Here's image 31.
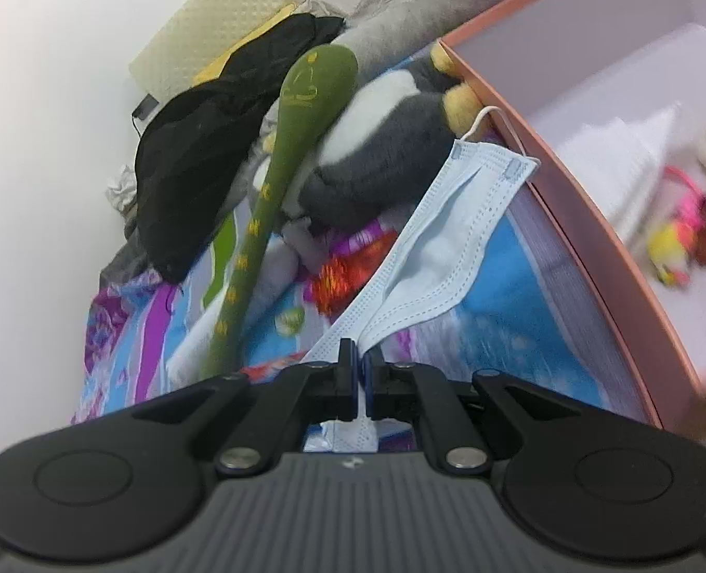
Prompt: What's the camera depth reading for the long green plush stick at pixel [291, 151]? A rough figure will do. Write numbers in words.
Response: fifteen inches

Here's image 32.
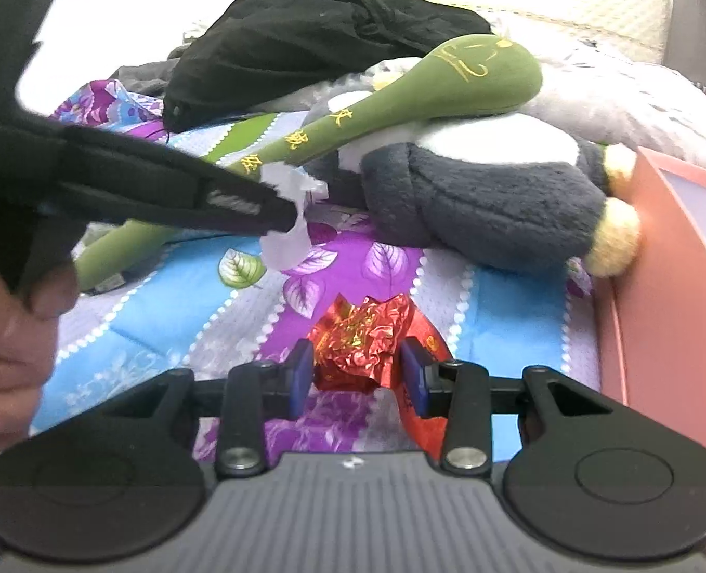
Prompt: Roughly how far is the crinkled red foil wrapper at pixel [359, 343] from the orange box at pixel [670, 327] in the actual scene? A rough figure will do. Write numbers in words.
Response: six inches

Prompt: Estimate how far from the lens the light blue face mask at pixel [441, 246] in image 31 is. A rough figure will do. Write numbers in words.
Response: five inches

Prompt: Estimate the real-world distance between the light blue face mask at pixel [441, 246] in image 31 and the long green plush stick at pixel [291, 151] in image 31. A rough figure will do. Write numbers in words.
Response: eleven inches

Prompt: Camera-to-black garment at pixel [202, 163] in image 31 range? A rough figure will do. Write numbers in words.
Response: twenty-three inches

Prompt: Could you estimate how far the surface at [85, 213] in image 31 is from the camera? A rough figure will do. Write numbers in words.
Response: sixty inches

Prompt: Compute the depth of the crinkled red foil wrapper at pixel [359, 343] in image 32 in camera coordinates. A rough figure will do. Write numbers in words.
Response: six inches

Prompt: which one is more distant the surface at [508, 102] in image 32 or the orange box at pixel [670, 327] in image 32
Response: the surface at [508, 102] in image 32

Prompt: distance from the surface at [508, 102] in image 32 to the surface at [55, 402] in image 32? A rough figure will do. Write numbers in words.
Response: fifteen inches

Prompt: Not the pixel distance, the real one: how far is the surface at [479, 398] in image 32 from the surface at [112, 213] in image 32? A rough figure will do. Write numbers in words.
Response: four inches

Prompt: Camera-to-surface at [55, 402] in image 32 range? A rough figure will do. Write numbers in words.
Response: seven inches

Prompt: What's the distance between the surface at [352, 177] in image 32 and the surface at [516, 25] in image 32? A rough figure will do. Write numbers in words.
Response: thirty-two inches

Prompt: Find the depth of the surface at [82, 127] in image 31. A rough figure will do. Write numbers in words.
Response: sixty-three inches

